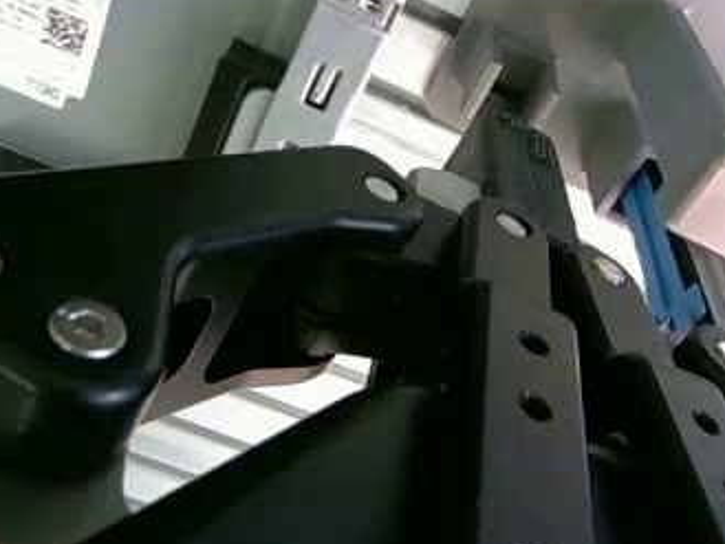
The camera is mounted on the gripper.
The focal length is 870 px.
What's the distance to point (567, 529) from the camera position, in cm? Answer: 7.0 cm
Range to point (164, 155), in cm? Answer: 22.5 cm
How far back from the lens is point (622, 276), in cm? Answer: 12.3 cm
